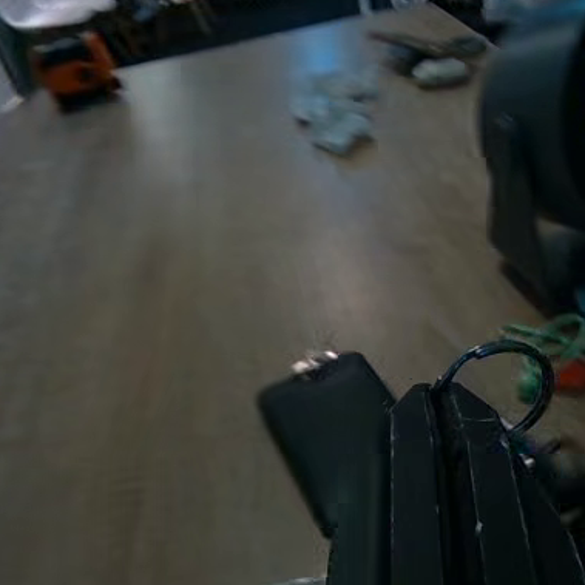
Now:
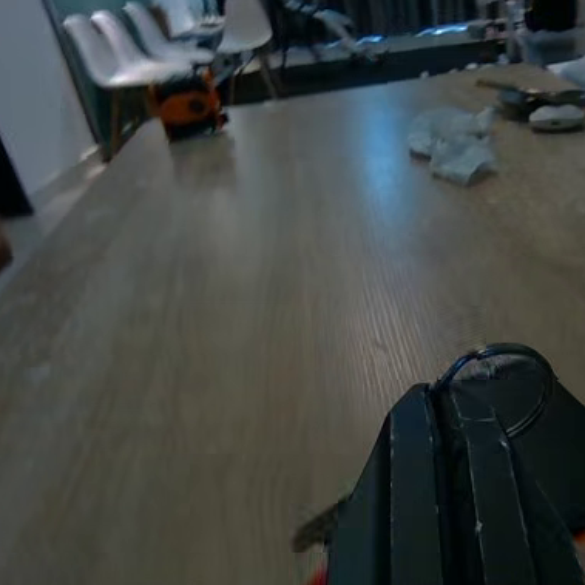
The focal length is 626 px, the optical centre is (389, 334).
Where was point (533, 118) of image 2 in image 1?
[416, 73]
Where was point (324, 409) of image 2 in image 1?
[168, 412]
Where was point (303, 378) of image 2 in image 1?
[154, 380]
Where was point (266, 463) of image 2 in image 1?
[108, 470]
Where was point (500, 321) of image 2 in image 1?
[342, 309]
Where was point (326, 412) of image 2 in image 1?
[169, 415]
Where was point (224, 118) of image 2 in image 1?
[116, 84]
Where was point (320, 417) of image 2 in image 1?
[162, 420]
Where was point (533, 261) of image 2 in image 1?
[386, 240]
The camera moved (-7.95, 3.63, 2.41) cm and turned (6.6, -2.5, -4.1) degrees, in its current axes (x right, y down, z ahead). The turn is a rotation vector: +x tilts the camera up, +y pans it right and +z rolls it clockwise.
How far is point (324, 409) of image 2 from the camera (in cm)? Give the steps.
Same point in image 1: (168, 412)
Lens distortion: small
Without the rotation = (168, 412) rotated by (-6.6, 2.5, 4.1) degrees = (187, 470)
Shift in x = 187 - 324 = -137 px
Pixels from centre = 187 - 389 = -202 px
Depth = (focal length * move right - pixels from centre * move ahead) / shift = (626 * (-7.95) - (-202) * 2.41) / (-137) = (-4976.7 - (-486.82)) / (-137) = -4489.88 / (-137) = 32.8 cm
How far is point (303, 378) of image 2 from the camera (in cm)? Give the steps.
Same point in image 1: (154, 380)
Lens distortion: small
Without the rotation = (154, 380) rotated by (-6.6, 2.5, 4.1) degrees = (176, 436)
Shift in x = 176 - 303 = -127 px
Pixels from centre = 176 - 389 = -213 px
Depth = (focal length * move right - pixels from centre * move ahead) / shift = (626 * (-7.95) - (-213) * 2.41) / (-127) = (-4976.7 - (-513.33)) / (-127) = -4463.37 / (-127) = 35.1 cm
